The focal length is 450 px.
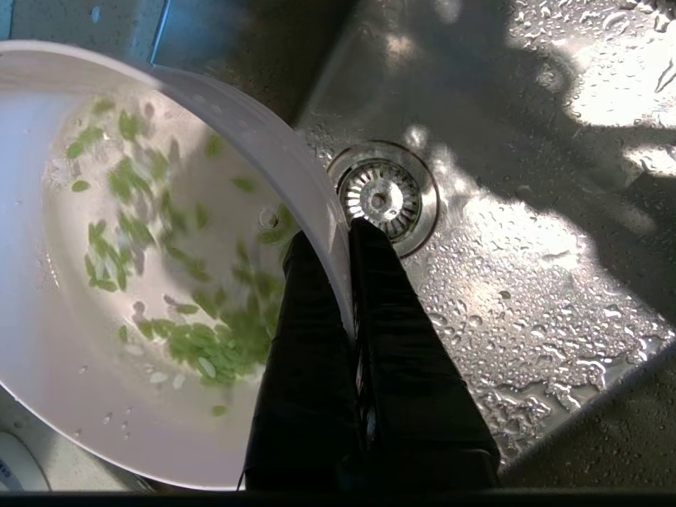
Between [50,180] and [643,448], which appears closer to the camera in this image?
[50,180]

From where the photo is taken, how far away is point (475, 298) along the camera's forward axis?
0.431m

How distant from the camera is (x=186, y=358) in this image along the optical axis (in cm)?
15.3

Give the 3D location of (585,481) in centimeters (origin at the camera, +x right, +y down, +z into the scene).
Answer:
(22.8, 21.1, 43.2)

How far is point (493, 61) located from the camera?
35.7 cm

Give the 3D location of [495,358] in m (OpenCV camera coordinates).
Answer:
(0.148, 0.100, 0.441)

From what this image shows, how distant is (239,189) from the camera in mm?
144

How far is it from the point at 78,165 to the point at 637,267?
39.3 centimetres

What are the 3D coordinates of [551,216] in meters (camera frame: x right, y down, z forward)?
(0.173, -0.030, 0.382)

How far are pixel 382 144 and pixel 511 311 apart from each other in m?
0.191

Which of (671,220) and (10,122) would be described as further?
(671,220)

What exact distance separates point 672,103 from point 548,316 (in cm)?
18.5

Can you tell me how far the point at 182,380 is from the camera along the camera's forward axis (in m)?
0.154

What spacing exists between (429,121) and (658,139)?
0.537ft

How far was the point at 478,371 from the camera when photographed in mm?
451

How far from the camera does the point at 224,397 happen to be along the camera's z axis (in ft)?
0.500

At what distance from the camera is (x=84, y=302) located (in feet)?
0.508

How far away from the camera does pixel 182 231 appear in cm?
14.9

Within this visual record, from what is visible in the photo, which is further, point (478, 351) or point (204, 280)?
point (478, 351)

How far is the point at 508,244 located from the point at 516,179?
0.189ft

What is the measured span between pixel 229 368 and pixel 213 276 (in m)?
0.032
